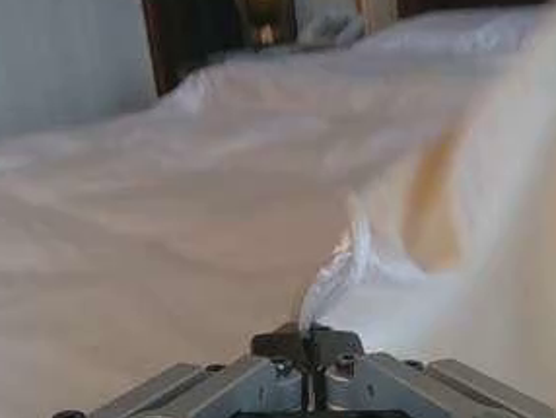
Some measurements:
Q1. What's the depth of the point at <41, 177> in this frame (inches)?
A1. The distance between the camera and the point at <41, 177> comes out to 47.7 inches.

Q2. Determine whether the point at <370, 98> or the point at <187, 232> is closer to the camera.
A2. When the point at <370, 98> and the point at <187, 232> are compared by distance to the camera, the closer is the point at <187, 232>.

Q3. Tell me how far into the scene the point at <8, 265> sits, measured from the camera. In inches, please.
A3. Looking through the camera, the point at <8, 265> is about 31.2 inches away.

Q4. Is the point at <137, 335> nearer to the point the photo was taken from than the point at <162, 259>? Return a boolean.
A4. true

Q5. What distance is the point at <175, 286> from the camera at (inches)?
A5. The distance from the camera to the point at <175, 286> is 27.0 inches.

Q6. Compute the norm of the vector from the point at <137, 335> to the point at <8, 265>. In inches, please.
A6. The actual distance between the point at <137, 335> and the point at <8, 265> is close to 10.0 inches.

